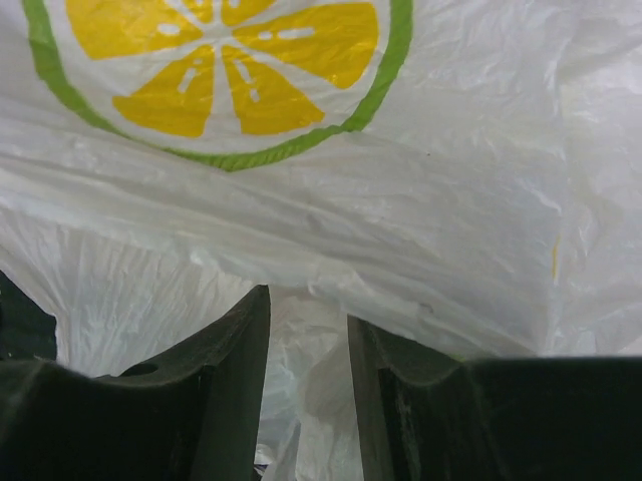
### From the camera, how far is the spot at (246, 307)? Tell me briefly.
The camera sees the spot at (246, 307) at a depth of 11.6 cm.

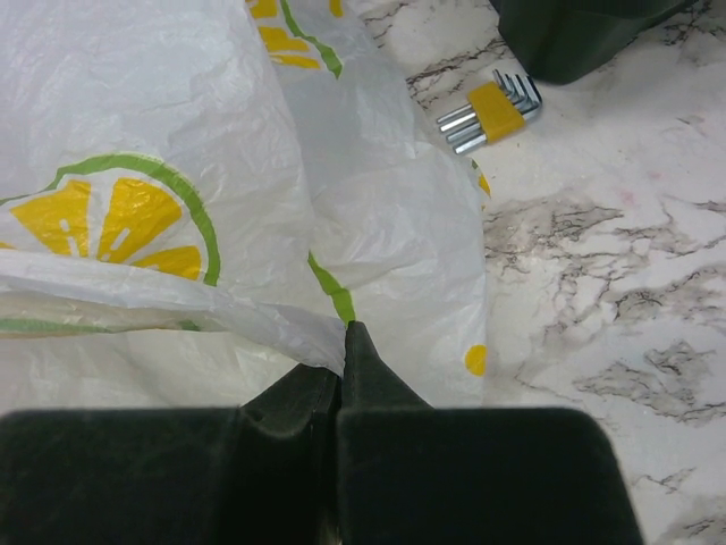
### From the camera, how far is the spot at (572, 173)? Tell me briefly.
The camera sees the spot at (572, 173) at a depth of 25.4 cm.

